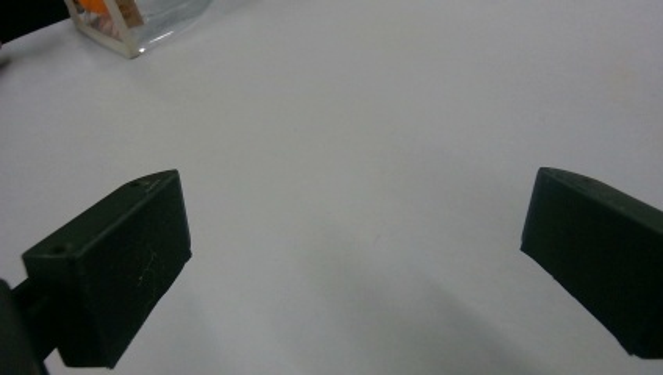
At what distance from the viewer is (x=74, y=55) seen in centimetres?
41.1

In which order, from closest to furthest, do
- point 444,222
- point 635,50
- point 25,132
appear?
point 444,222
point 635,50
point 25,132

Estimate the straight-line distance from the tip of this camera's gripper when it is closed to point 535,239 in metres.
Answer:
0.051

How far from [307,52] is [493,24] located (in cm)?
15.7

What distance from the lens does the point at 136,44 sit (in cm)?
37.8

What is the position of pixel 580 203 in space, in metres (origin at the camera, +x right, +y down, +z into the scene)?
(0.054, 0.004, 0.074)

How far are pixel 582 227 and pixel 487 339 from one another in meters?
0.066

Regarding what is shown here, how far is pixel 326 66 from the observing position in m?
0.279

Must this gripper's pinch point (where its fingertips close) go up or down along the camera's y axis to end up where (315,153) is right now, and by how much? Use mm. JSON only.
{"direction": "up", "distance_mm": 27}

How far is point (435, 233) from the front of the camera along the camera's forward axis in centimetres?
15.4

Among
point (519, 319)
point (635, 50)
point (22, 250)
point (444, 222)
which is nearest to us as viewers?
point (519, 319)

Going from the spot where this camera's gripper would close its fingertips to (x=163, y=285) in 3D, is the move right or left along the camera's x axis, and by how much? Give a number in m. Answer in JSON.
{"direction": "left", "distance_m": 0.047}

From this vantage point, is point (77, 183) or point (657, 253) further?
point (77, 183)

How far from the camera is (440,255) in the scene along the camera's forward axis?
147 millimetres

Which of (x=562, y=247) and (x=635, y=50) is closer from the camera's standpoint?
(x=562, y=247)

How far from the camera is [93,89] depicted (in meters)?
0.333

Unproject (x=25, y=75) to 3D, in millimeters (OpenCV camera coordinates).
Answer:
(-356, -130, 395)

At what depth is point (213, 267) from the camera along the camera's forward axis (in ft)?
0.539

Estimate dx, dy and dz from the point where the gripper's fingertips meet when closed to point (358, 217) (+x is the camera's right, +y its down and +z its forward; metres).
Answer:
(0.005, 0.009, 0.057)

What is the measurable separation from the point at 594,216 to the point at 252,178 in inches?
6.58

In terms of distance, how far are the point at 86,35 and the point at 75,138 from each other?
10.58 inches

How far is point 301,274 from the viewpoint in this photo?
0.153 meters

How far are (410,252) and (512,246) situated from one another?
1.67 inches

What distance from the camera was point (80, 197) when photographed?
0.222 meters

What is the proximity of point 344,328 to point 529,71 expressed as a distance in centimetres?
20.5

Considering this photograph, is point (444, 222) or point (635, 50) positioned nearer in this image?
point (444, 222)

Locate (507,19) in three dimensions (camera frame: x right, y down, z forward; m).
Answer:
(0.145, -0.138, 0.277)
